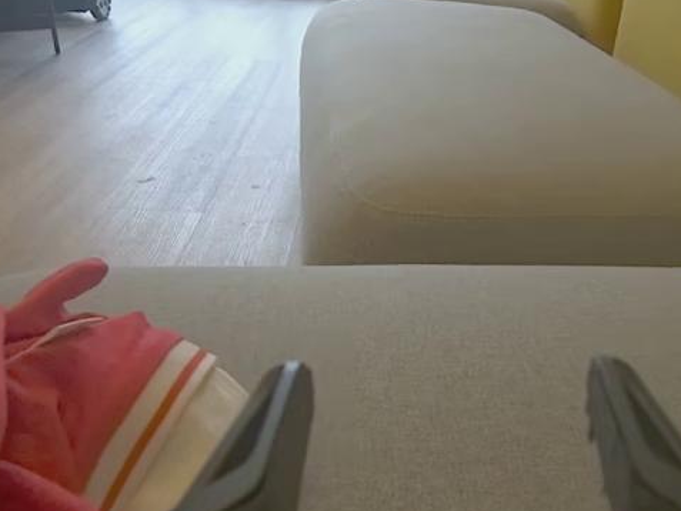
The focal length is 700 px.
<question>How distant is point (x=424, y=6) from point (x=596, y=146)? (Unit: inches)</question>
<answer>28.8</answer>
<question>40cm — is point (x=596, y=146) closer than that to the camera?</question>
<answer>no</answer>
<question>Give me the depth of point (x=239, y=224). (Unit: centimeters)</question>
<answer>129.6</answer>
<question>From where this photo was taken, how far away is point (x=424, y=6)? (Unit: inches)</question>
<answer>54.1</answer>
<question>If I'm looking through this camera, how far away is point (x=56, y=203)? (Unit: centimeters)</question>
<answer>135.6</answer>
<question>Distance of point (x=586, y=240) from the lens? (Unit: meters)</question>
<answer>0.679</answer>
